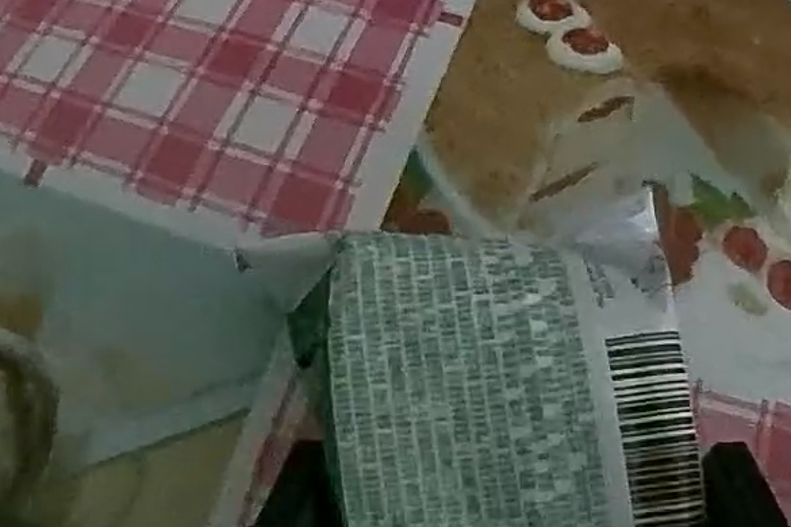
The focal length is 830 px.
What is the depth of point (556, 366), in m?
0.109
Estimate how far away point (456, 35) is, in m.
0.170
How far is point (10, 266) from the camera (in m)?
0.132
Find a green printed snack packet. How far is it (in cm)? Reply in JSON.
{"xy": [498, 392], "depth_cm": 10.7}
